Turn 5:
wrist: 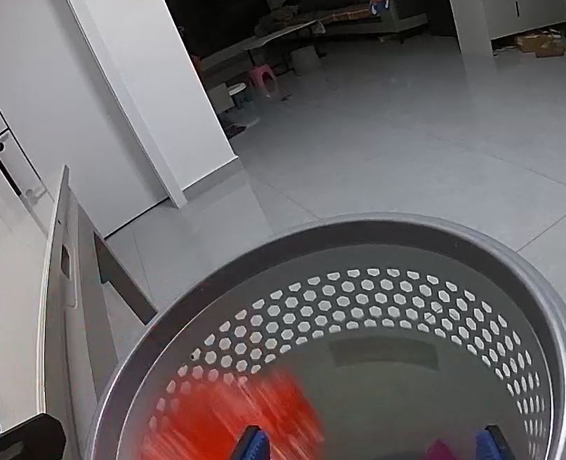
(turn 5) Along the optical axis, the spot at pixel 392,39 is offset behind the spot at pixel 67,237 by 3.62 m.
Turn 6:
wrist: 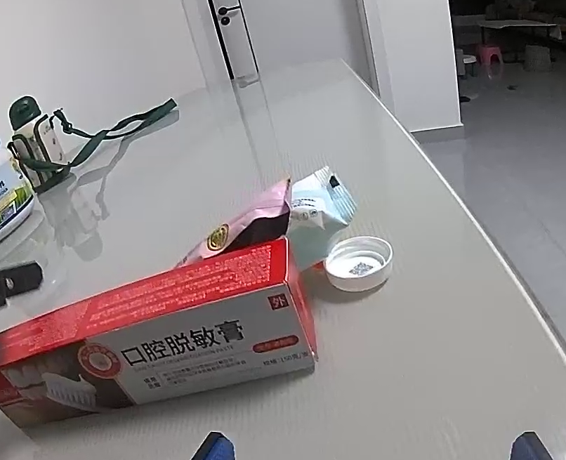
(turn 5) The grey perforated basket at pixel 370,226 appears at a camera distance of 0.27 m.
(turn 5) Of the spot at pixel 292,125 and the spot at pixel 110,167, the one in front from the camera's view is the spot at pixel 110,167.
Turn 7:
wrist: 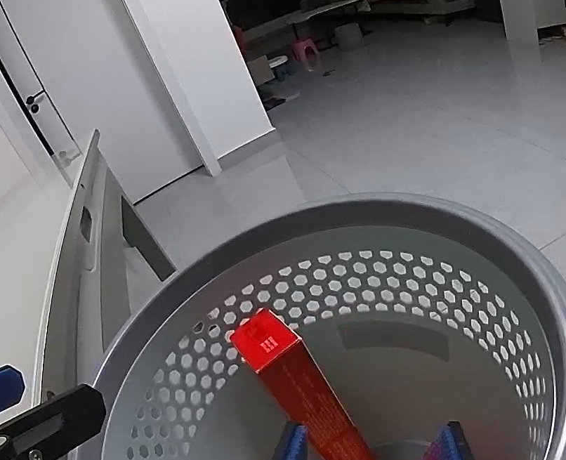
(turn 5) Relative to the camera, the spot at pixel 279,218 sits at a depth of 1.88 m.
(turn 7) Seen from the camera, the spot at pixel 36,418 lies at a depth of 0.11 m.
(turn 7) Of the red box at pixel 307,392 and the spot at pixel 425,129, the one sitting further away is the spot at pixel 425,129.
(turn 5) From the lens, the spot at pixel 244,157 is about 2.70 m away.
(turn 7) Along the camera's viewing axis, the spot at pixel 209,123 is 2.38 m out.
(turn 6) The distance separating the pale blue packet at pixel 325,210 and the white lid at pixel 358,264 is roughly 0.04 m.
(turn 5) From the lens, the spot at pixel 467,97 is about 2.32 m away.
